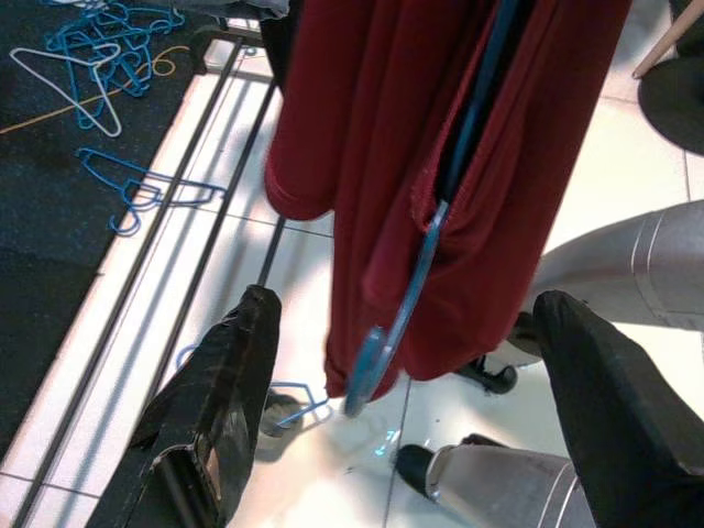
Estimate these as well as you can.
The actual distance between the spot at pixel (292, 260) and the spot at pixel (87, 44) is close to 75.2 centimetres.
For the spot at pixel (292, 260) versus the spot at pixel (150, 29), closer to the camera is the spot at pixel (292, 260).
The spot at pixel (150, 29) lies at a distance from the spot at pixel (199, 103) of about 26.3 centimetres.
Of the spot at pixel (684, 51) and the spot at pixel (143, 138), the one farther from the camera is the spot at pixel (684, 51).
